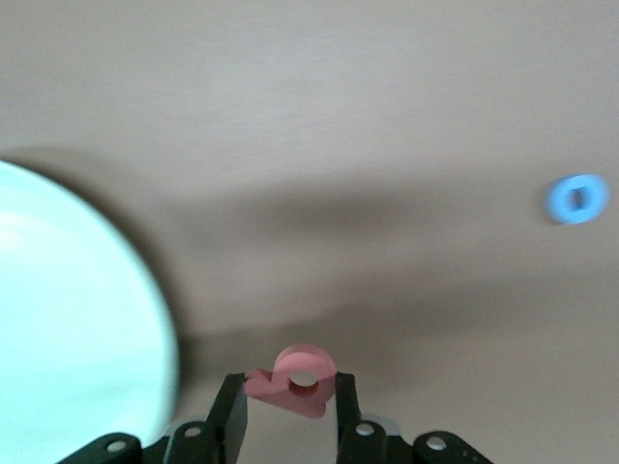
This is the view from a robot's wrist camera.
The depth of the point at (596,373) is 22.6cm.
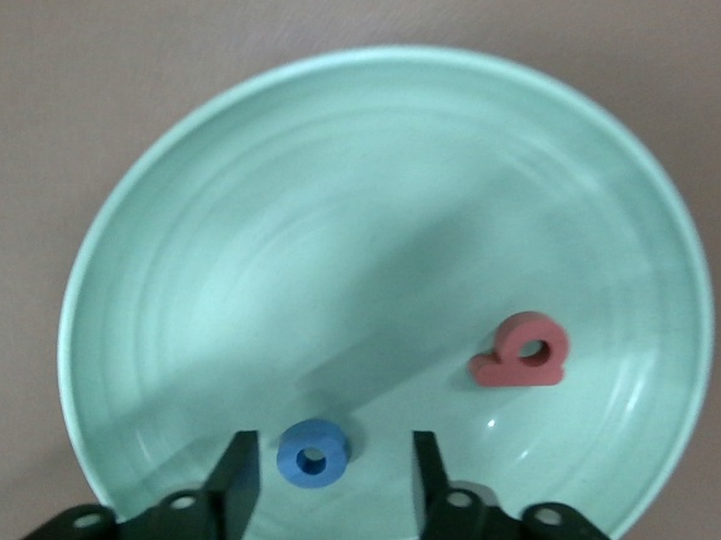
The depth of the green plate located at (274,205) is 15.1cm.
